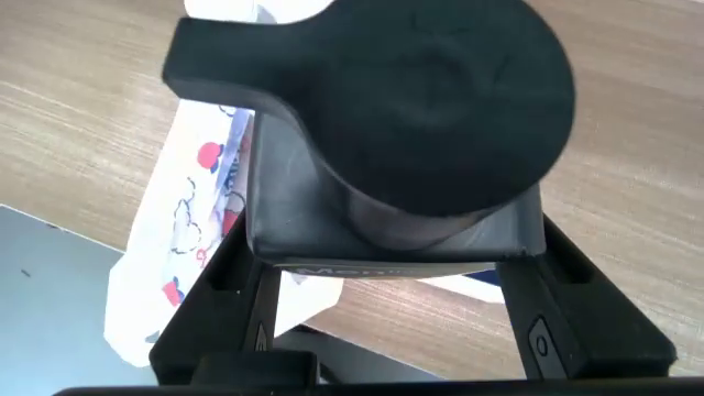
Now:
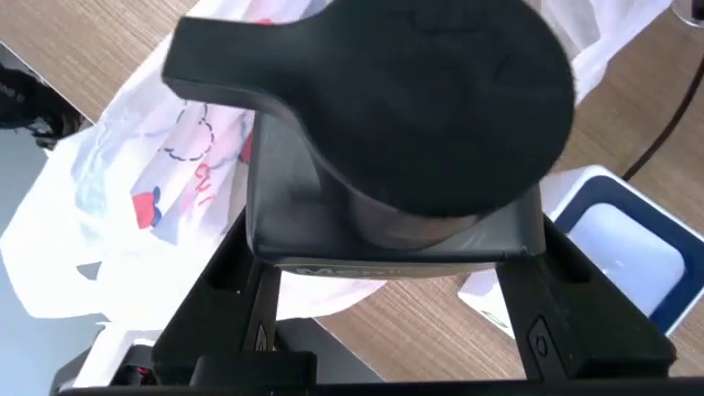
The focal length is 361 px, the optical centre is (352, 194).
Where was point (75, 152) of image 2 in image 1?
[120, 273]
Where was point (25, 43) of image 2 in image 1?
[49, 212]
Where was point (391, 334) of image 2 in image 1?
[367, 318]
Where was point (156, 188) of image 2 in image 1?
[174, 277]
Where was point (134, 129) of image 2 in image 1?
[149, 245]
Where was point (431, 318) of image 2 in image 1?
[390, 296]
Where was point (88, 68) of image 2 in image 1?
[97, 213]
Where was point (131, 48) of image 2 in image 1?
[122, 189]
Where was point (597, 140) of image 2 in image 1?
hidden
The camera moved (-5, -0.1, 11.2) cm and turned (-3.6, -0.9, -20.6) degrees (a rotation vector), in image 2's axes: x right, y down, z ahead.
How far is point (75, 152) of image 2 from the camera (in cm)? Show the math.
Same point in image 1: (120, 273)
Lens distortion: small
Corrected for the turn = (120, 273) rotated by (3.6, 0.9, 20.6) degrees = (120, 165)
Shift in x = 120 − 75 = 45 px
Pixels from centre = 120 − 352 = -232 px
Depth = (focal length × move right − pixels from centre × move ahead) ÷ shift = (361 × (-5) − (-232) × 11.2) ÷ 45 = (-1805 − (-2598.4)) ÷ 45 = 793.4 ÷ 45 = 17.6 cm
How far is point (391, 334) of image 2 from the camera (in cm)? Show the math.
Same point in image 1: (367, 318)
Lens distortion: small
Corrected for the turn = (367, 318) rotated by (3.6, 0.9, 20.6) degrees = (332, 292)
Shift in x = 332 − 391 = -59 px
Pixels from centre = 332 − 352 = -20 px
Depth = (focal length × move right − pixels from centre × move ahead) ÷ shift = (361 × (-5) − (-20) × 11.2) ÷ (-59) = (-1805 − (-224)) ÷ (-59) = -1581 ÷ (-59) = 26.8 cm
